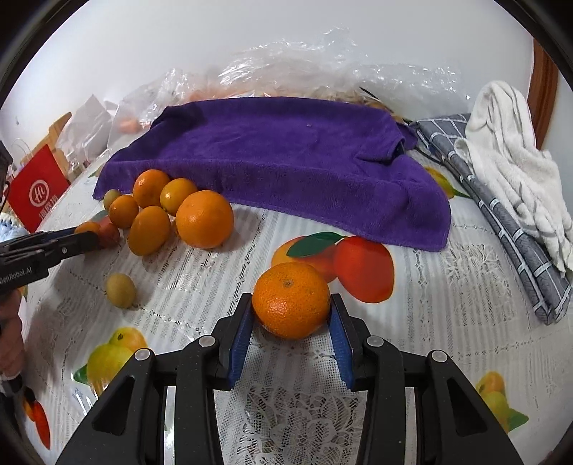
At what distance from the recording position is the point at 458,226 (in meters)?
0.163

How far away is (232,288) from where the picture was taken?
0.438ft

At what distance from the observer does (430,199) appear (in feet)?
0.438

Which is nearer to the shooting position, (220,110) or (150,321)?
(150,321)

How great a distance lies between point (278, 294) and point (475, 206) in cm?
23.8

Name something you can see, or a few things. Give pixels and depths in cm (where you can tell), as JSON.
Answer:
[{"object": "white towel", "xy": [516, 168]}, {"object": "grey checked cloth", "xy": [501, 215]}, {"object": "red paper bag", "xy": [38, 193]}, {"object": "largest orange", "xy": [204, 219], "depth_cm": 13.1}]

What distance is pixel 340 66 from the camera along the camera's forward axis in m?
0.266

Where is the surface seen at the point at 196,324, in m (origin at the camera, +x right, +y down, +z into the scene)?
(-0.057, 0.049, 0.118)

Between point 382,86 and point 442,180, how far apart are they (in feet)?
0.537

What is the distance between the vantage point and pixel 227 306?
0.126 meters

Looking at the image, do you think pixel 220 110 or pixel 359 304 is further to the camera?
pixel 220 110

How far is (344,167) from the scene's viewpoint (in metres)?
0.206

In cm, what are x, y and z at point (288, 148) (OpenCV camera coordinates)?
(-0.3, -10.7, 23.3)

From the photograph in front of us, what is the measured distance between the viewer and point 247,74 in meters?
0.297

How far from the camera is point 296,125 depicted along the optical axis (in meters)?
0.280

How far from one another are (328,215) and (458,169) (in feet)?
0.605

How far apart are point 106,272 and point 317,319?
176 millimetres

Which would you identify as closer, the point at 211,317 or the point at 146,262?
the point at 211,317
